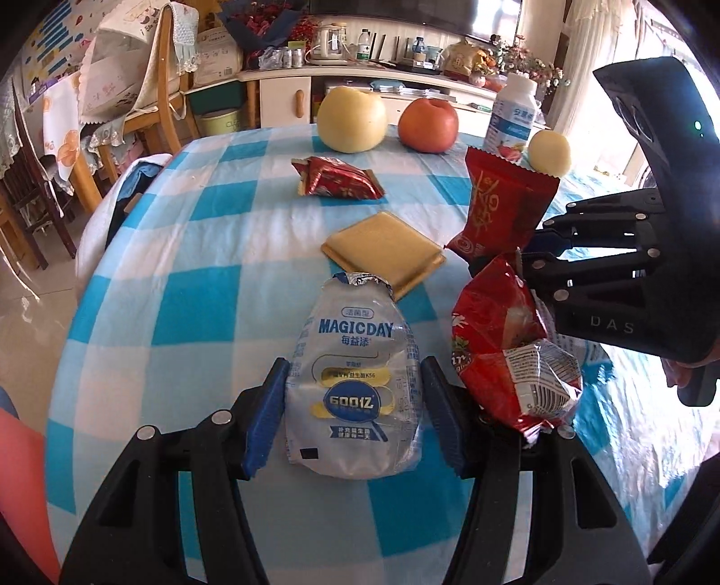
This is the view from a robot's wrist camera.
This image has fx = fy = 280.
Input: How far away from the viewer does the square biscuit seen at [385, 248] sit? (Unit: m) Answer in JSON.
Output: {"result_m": 0.170}
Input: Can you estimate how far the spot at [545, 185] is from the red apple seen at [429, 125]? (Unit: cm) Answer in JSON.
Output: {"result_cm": 21.1}
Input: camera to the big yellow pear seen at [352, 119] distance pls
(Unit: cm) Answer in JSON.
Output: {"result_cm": 23.6}
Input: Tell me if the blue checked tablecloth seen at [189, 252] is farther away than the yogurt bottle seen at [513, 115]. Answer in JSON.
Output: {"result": false}
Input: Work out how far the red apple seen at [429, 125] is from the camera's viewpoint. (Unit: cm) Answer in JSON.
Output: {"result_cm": 26.4}
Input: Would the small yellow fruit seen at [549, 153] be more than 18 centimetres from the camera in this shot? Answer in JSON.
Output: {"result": true}
